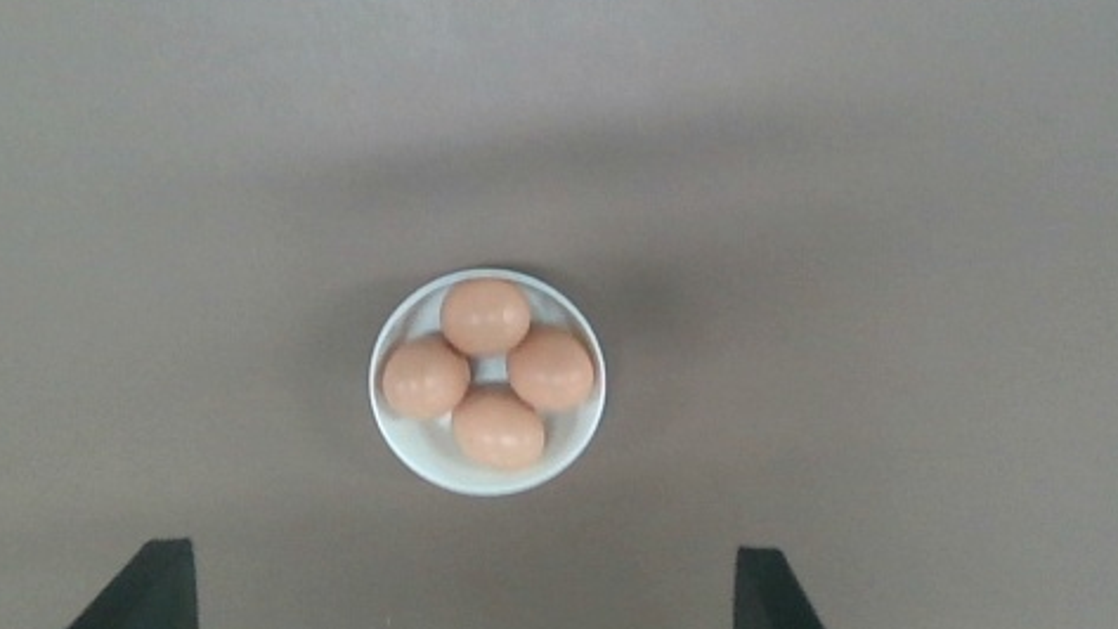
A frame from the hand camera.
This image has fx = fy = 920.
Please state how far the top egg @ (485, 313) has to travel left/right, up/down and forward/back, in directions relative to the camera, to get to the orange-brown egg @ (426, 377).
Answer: 30 mm left; 32 mm down; 0 mm forward
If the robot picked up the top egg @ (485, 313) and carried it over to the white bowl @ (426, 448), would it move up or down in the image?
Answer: down
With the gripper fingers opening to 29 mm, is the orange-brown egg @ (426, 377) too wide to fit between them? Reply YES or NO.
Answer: YES
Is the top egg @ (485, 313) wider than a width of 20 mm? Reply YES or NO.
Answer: YES
